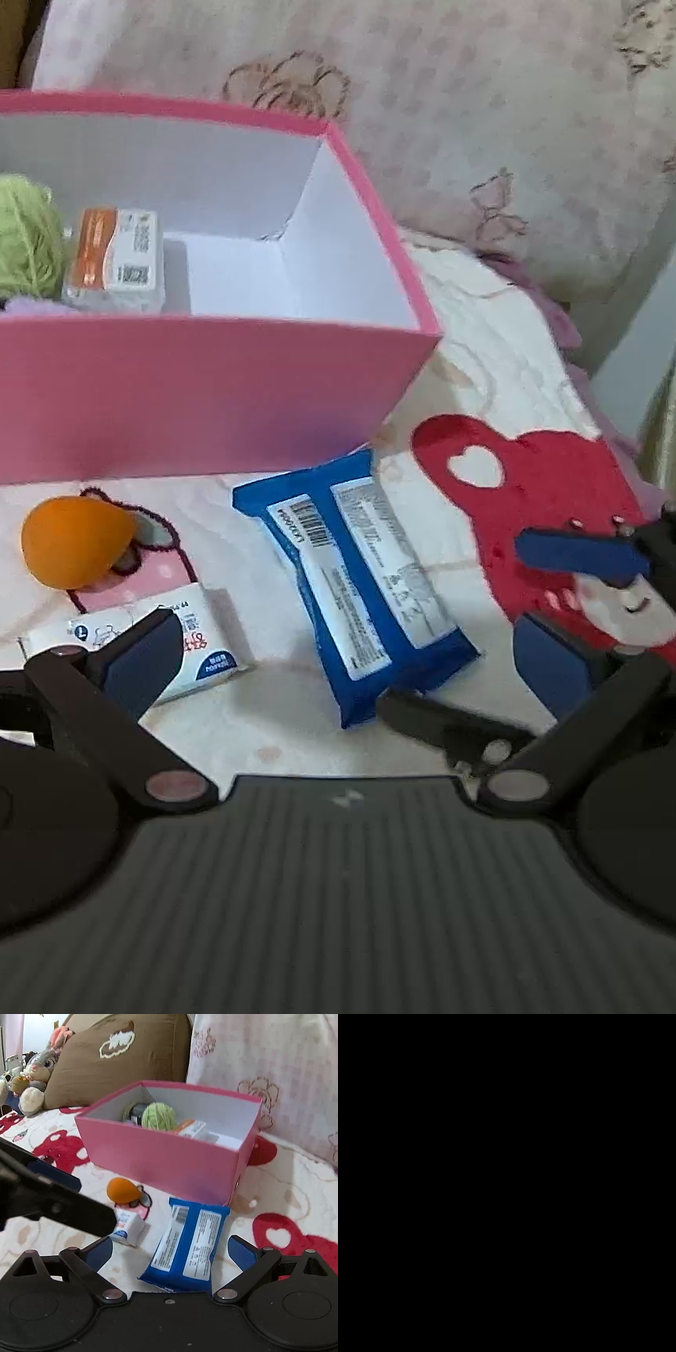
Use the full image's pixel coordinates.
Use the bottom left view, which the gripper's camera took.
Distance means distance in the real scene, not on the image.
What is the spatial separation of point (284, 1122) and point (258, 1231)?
26.4 centimetres

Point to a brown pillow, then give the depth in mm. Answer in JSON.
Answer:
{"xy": [120, 1058], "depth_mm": 460}

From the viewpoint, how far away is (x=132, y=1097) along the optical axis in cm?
41.6

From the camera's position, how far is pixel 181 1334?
38 mm

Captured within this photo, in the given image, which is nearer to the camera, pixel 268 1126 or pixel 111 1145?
pixel 111 1145

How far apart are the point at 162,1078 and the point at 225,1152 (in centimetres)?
35.7

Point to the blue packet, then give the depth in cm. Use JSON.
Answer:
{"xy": [189, 1243], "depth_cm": 21.7}

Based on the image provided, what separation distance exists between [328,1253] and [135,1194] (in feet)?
0.991

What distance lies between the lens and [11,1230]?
250mm

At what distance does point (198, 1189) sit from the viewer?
0.854 ft

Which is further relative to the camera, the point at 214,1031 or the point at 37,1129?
the point at 37,1129

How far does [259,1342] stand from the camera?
32 millimetres

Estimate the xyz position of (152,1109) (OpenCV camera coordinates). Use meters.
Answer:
(-0.033, -0.148, 0.369)

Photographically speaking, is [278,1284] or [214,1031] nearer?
[278,1284]

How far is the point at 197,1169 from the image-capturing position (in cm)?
23.6

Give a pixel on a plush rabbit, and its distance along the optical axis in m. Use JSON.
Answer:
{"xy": [34, 1081], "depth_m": 0.626}

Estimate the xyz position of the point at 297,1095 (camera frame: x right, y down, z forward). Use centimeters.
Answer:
(26.5, -18.5, 30.7)

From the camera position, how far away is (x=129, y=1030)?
0.418 m

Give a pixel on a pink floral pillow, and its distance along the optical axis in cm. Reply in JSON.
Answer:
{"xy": [289, 1078], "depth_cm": 30.1}

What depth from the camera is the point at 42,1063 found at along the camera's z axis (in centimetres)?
62.1

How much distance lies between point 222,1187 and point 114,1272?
0.168m
